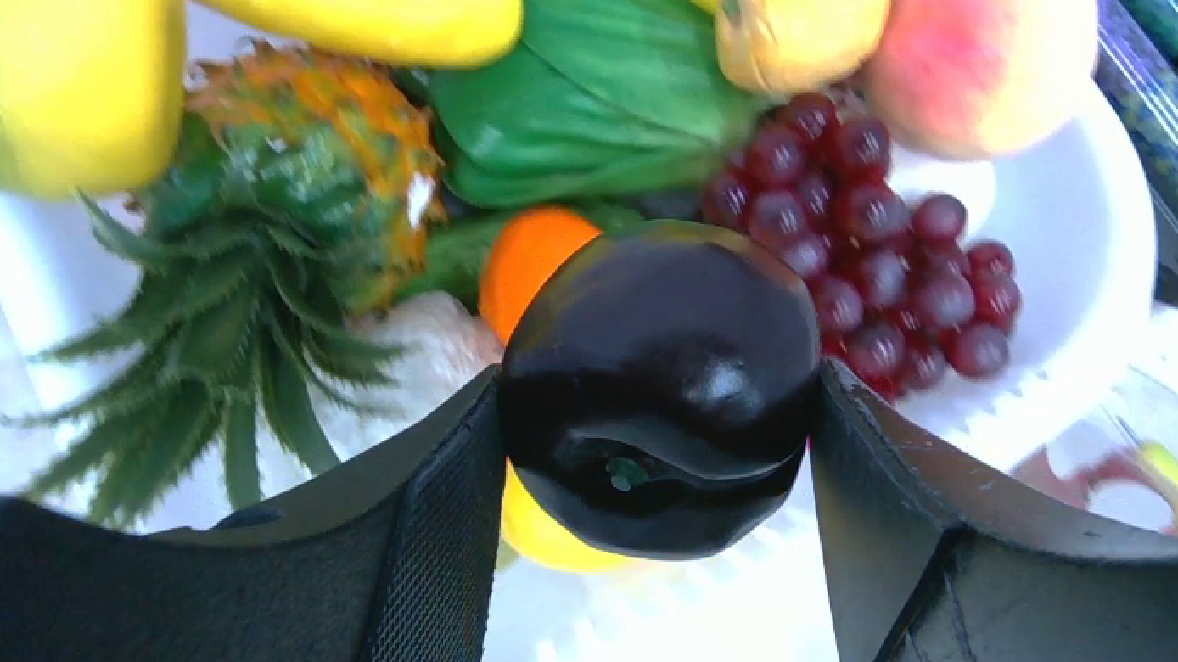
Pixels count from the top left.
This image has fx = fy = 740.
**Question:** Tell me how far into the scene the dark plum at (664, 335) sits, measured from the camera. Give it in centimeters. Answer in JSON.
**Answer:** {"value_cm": 11.7}

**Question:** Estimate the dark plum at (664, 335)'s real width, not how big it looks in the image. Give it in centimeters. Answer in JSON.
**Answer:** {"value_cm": 5.4}

